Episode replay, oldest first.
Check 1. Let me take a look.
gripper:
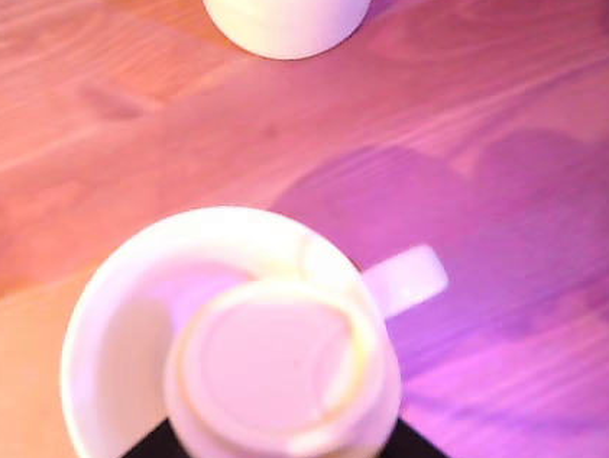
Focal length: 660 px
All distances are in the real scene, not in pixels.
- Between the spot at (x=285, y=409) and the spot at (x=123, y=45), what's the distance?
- about 8.1 inches
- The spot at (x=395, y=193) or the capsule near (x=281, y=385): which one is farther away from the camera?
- the spot at (x=395, y=193)
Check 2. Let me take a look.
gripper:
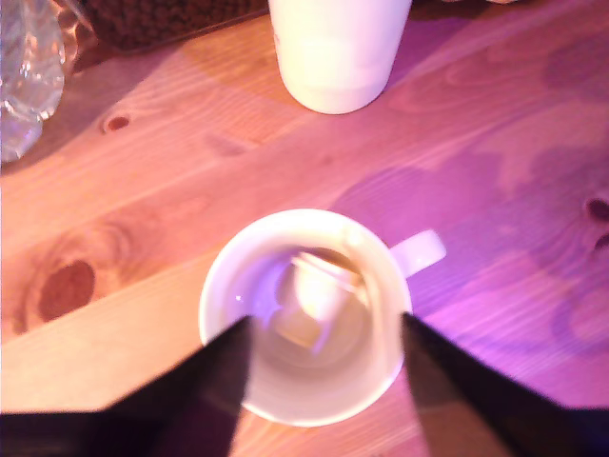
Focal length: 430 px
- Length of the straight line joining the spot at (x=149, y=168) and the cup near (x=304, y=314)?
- about 5.0 inches
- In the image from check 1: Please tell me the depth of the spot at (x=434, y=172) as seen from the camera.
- about 10.0 inches
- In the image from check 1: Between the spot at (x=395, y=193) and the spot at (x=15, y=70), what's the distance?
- about 6.0 inches
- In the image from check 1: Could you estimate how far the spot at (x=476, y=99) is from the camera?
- about 10.3 inches
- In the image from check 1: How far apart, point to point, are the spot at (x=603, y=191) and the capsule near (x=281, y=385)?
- about 8.2 inches
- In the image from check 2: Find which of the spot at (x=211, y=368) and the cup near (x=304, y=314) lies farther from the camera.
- the cup near (x=304, y=314)
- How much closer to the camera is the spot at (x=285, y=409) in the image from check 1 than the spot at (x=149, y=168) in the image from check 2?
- 6.8 inches
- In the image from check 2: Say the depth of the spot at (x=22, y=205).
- about 10.2 inches
